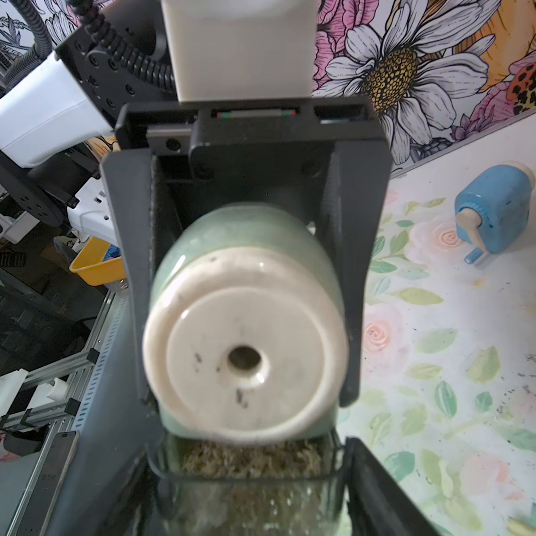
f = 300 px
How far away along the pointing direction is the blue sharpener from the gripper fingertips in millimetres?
279
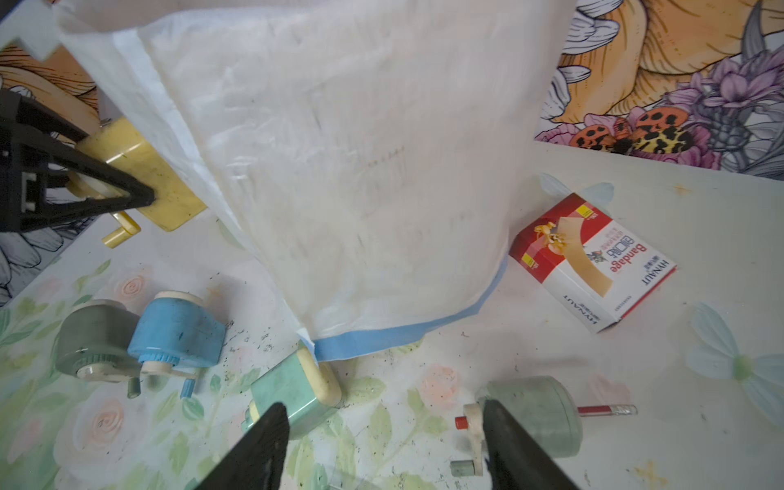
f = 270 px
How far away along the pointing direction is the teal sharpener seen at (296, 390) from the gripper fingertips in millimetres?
107
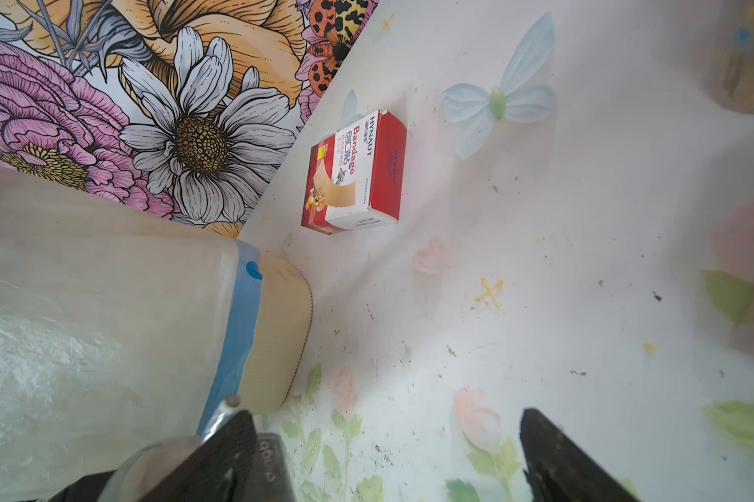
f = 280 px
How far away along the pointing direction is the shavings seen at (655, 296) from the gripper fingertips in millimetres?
74
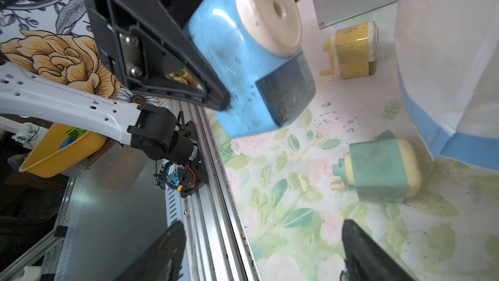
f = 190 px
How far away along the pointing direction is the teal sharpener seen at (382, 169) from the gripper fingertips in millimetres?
98
